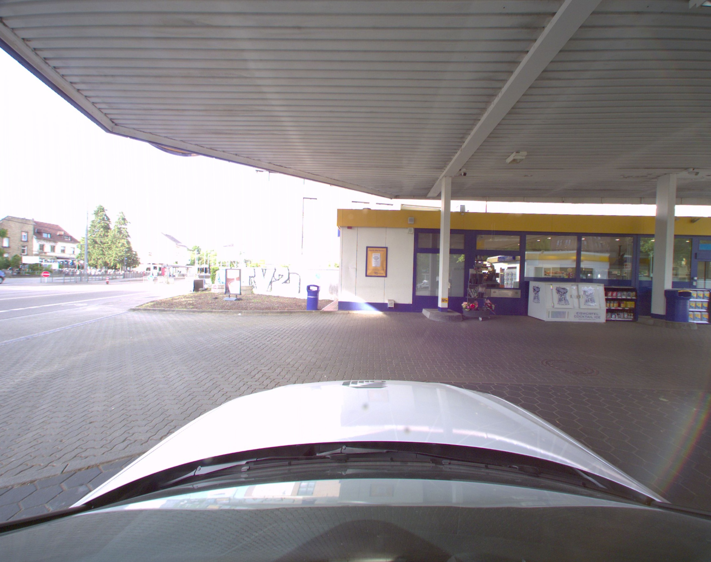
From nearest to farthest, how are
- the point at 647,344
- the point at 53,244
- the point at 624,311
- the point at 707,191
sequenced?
the point at 647,344, the point at 624,311, the point at 707,191, the point at 53,244

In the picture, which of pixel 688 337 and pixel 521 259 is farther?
pixel 521 259

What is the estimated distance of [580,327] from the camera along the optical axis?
7.51 meters

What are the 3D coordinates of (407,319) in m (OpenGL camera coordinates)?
(1.44, -1.20, -8.21)

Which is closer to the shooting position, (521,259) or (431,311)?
(431,311)

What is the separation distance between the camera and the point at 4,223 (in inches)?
2226

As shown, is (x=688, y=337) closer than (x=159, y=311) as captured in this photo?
Yes

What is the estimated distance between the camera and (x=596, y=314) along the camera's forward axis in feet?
26.9

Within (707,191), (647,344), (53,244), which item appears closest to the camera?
(647,344)

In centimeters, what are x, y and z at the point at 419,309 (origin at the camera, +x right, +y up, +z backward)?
(207, -105, -934)

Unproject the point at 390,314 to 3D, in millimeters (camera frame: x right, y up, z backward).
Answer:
(1027, -1165, -8998)

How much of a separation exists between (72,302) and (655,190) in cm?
2548

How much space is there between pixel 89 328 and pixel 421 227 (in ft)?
34.8

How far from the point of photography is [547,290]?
8.34m

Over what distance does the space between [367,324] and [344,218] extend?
154 inches

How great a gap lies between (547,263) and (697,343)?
27.2ft

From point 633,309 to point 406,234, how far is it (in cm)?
776

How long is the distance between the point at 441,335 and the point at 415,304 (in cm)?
308

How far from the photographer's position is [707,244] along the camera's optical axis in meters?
9.00

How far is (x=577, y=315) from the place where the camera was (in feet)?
27.0

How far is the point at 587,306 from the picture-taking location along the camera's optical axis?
323 inches

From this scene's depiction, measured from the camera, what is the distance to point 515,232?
9195mm

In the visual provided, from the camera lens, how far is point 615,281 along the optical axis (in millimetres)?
9099
